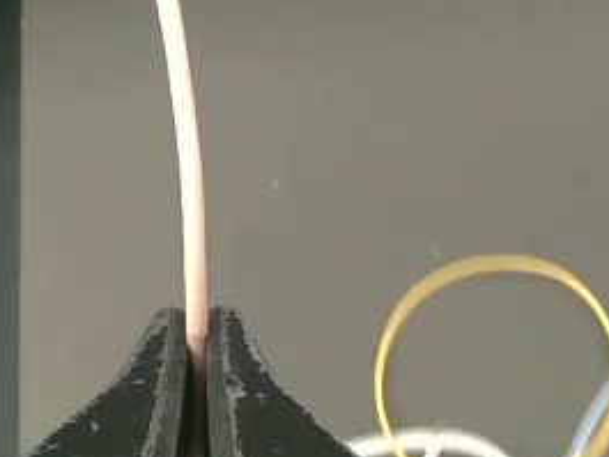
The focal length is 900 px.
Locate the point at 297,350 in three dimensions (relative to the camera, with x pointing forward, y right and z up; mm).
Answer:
(471, -4, -63)

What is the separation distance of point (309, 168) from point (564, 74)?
14.9 centimetres

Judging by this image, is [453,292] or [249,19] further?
[249,19]

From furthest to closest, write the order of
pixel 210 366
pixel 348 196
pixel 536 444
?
pixel 348 196
pixel 536 444
pixel 210 366

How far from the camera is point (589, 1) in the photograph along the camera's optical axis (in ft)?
1.686

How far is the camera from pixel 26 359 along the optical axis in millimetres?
471

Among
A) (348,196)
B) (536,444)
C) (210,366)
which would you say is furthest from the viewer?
(348,196)

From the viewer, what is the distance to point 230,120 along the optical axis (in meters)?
0.501

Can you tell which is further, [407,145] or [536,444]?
[407,145]

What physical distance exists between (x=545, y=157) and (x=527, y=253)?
0.177ft

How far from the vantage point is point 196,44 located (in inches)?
20.17

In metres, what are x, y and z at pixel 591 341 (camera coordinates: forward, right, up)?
(0.470, 0.144, -0.057)

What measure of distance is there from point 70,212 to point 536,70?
0.881 feet

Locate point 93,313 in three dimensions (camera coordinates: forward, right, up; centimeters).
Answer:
(47.7, -11.4, -4.5)

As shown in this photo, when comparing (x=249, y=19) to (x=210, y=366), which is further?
(x=249, y=19)

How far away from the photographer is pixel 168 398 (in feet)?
0.346

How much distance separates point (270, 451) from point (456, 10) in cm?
45.6

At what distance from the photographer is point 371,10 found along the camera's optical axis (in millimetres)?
515

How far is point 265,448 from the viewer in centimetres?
9.2

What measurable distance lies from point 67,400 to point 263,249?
13.0 centimetres

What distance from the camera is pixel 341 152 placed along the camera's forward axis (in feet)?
1.625

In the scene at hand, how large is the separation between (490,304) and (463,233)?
0.130 feet

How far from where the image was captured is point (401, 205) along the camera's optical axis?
488mm
